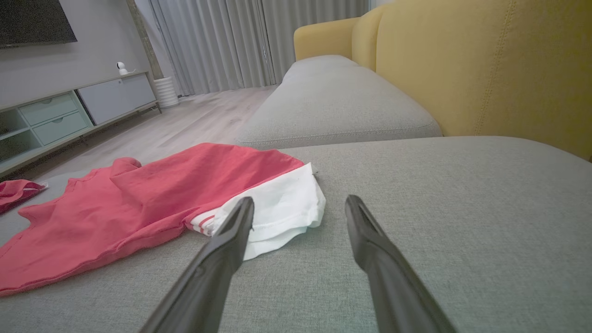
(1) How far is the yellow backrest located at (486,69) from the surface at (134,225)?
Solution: 2.1 ft
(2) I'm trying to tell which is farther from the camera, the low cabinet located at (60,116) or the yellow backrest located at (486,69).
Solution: The low cabinet
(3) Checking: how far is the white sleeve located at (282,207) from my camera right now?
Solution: 0.7 ft
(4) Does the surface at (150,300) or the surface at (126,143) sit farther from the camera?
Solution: The surface at (126,143)
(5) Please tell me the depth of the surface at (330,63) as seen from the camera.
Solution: 5.2 ft
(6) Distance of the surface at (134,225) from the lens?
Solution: 0.8 ft
